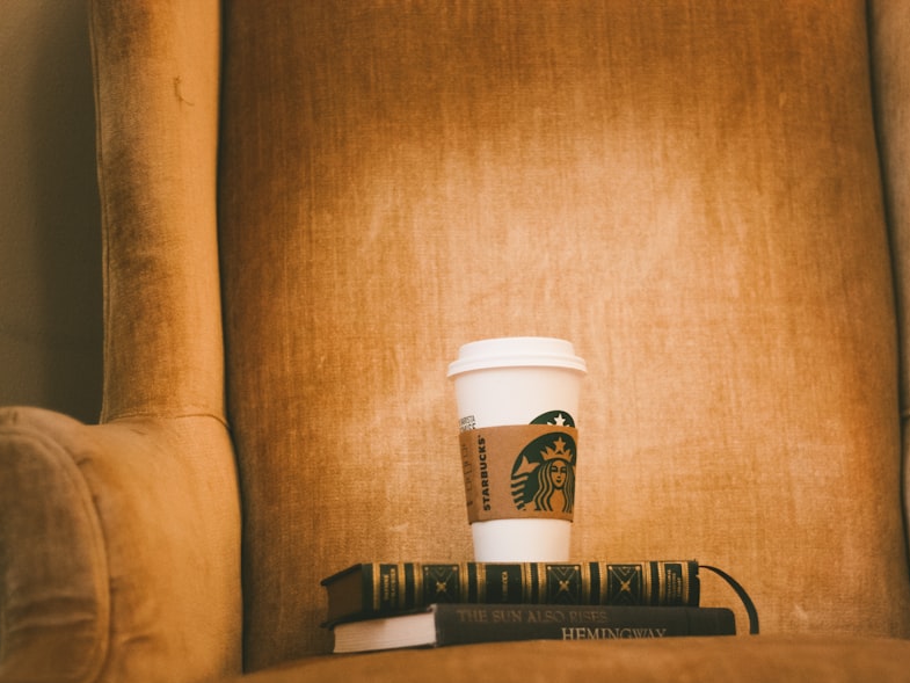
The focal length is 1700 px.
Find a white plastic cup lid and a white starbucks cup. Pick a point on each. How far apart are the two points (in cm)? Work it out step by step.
White plastic cup lid: pixel (516, 355), depth ≈ 118.6 cm
White starbucks cup: pixel (518, 444), depth ≈ 117.4 cm
Difference across the image ≈ 6.2 cm
Depth difference = 118.6 - 117.4 = 1.2 cm
Distance = sqrt(difference across the image^2 + depth difference^2) = sqrt(6.2^2 + 1.2^2) = 6.3 cm
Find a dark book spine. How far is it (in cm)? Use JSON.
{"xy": [510, 586], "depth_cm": 109.2}
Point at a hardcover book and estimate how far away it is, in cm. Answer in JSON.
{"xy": [528, 625], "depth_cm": 107.5}
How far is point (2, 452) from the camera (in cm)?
96.0
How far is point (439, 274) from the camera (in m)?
1.36
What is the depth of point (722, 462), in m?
1.35
